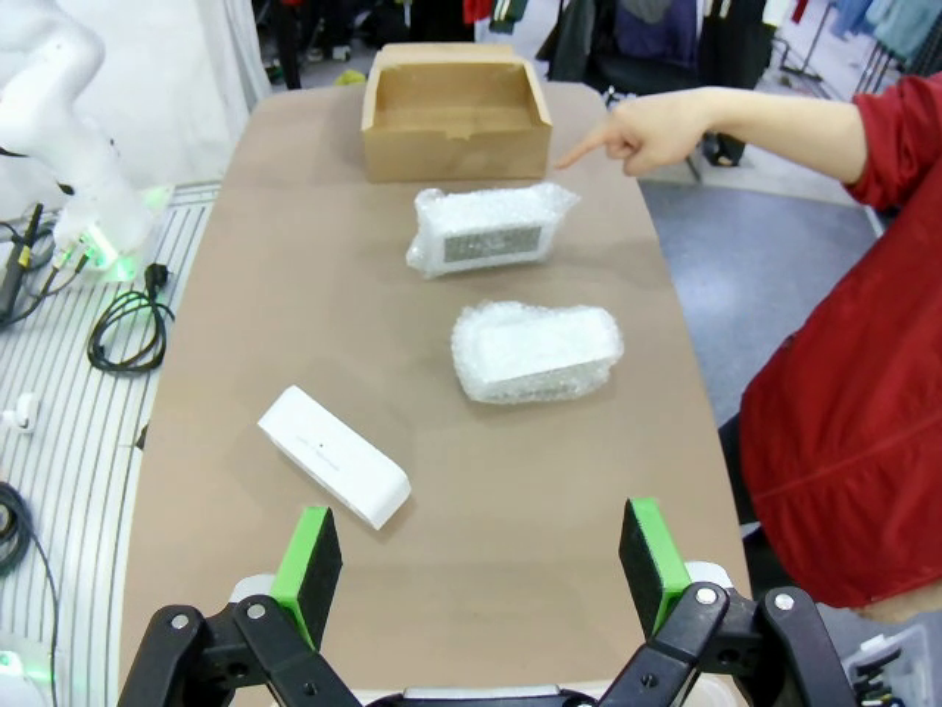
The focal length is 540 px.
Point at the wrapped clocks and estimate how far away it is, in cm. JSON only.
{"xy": [487, 229], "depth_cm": 55.5}
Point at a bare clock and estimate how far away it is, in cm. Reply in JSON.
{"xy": [333, 454], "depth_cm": 41.8}
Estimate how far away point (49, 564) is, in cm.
52.6
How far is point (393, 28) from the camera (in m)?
2.37
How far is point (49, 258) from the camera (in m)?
0.79
